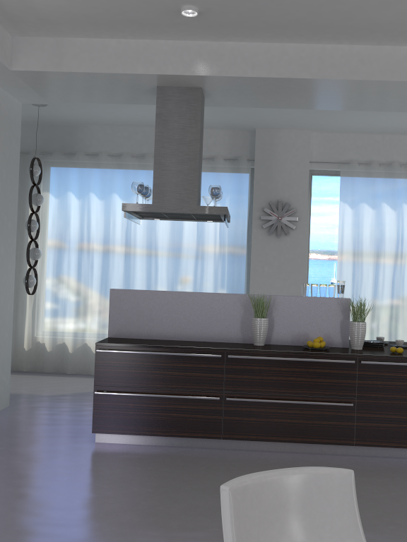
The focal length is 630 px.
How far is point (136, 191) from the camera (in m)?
5.918
